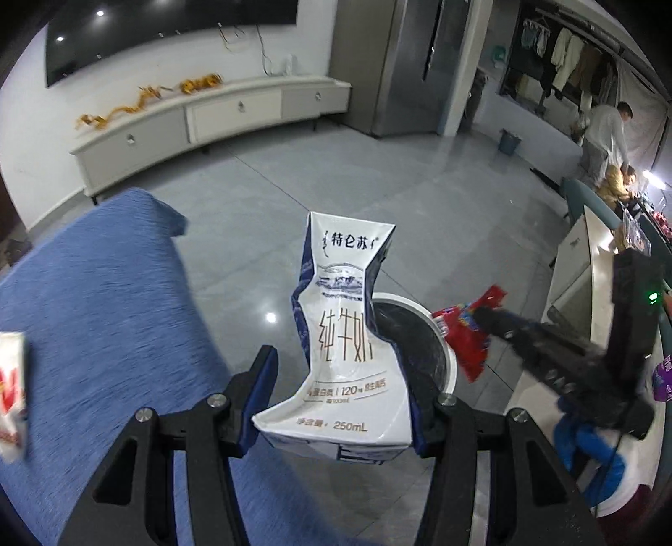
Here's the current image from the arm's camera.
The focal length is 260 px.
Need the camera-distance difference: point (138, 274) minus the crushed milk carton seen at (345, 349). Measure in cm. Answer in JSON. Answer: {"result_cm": 8.0}
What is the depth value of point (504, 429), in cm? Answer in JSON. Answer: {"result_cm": 6.2}
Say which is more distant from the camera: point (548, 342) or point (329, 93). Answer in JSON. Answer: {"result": "point (329, 93)"}
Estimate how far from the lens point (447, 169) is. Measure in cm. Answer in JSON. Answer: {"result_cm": 153.1}
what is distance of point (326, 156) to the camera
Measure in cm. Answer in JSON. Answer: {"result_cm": 136.8}
